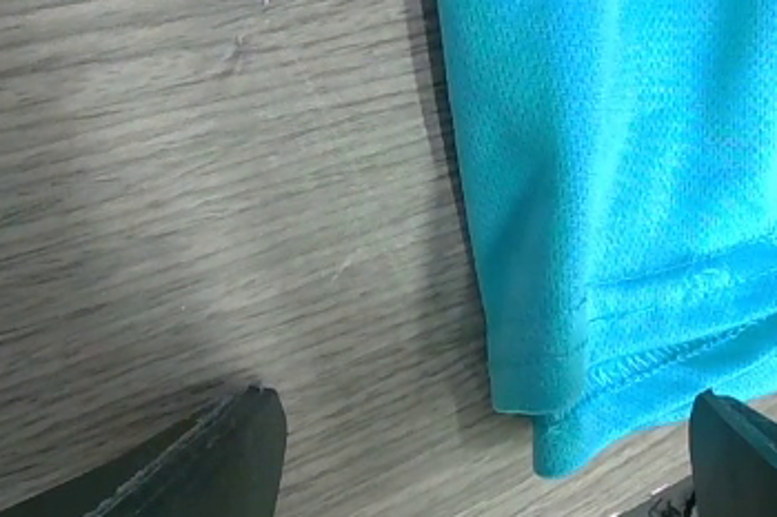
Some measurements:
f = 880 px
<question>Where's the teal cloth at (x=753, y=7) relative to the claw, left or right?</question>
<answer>right</answer>
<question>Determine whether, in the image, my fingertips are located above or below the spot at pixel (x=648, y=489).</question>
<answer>above</answer>
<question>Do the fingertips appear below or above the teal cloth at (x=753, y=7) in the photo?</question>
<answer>below</answer>
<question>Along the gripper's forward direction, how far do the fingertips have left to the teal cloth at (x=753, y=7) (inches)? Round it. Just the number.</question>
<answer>3</answer>
